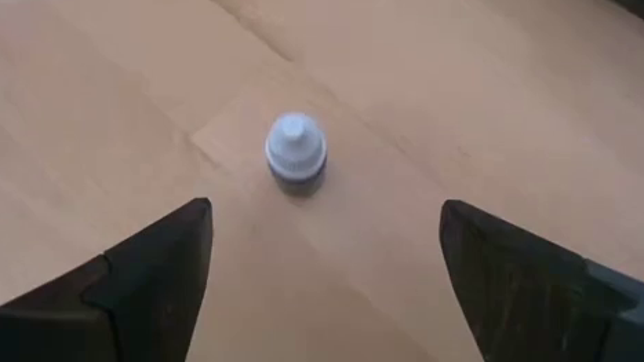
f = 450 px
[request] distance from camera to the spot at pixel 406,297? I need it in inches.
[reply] 6.0in
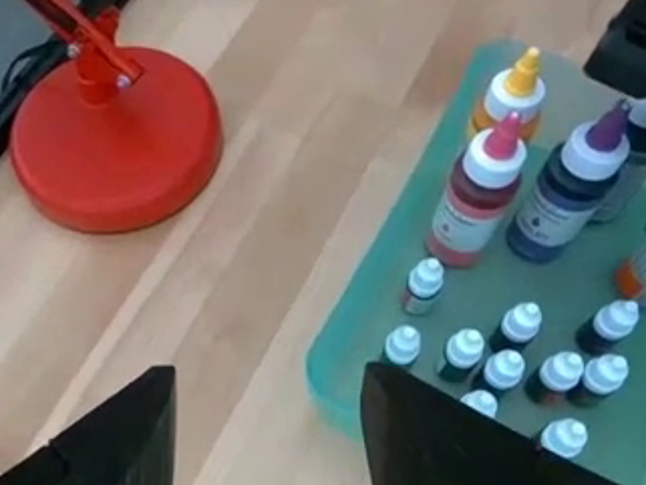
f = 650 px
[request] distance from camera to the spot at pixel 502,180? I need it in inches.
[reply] 13.7in
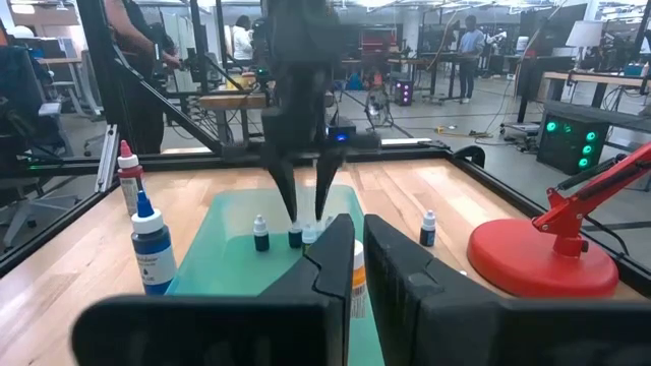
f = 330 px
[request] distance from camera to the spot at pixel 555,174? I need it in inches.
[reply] 124.3in
